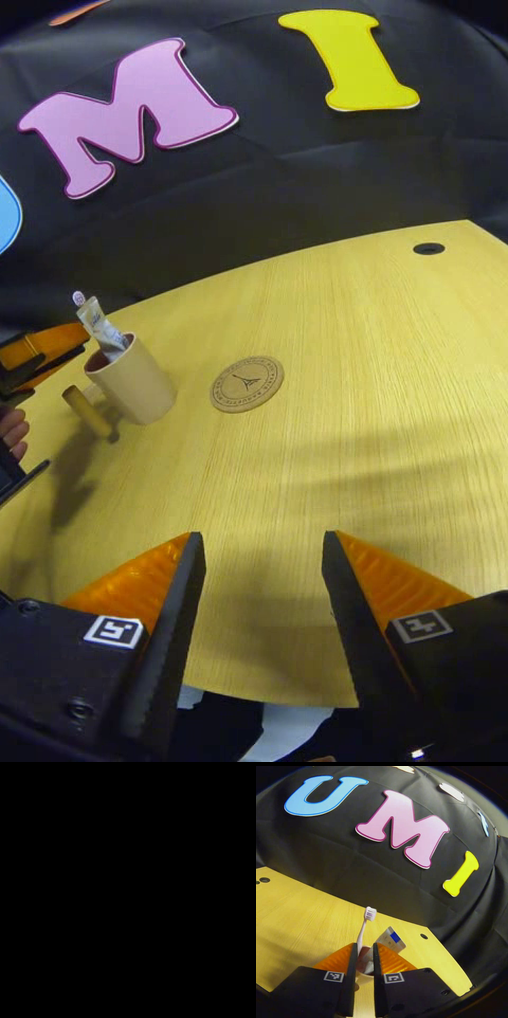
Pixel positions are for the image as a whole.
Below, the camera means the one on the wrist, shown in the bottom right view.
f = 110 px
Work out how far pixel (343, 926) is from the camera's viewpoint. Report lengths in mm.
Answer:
329 mm
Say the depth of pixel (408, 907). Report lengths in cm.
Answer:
55.7 cm
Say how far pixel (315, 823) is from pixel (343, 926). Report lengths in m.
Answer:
0.445 m
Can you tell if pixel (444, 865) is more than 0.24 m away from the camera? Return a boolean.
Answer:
True
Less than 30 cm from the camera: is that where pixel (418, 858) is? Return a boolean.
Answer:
False
